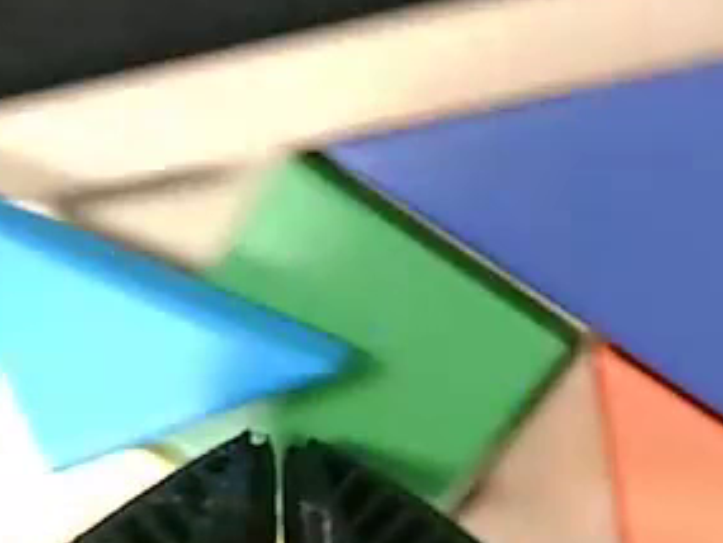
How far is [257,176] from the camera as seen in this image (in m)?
0.129

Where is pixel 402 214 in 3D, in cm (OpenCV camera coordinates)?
(0.4, -0.6, 12.7)

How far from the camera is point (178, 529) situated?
112mm

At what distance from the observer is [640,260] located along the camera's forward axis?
126mm

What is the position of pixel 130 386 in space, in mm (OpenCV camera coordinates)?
(-26, 13, 129)

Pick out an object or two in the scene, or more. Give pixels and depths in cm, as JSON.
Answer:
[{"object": "large blue triangle", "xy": [673, 219], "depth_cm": 12.4}, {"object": "light blue triangle", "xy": [92, 336], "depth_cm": 12.8}, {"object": "square wooden tray", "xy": [320, 67], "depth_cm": 12.5}, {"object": "green square", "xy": [407, 336], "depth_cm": 12.8}]

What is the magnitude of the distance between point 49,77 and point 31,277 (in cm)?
2.4

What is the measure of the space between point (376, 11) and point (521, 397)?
0.149 ft

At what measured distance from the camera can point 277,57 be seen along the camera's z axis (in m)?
0.126

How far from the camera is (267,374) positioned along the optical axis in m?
0.126

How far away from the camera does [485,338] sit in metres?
0.126

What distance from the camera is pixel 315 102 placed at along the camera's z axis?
0.126 m

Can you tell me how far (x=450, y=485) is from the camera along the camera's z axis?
0.436ft

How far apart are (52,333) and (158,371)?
0.042ft

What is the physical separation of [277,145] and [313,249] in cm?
1.2
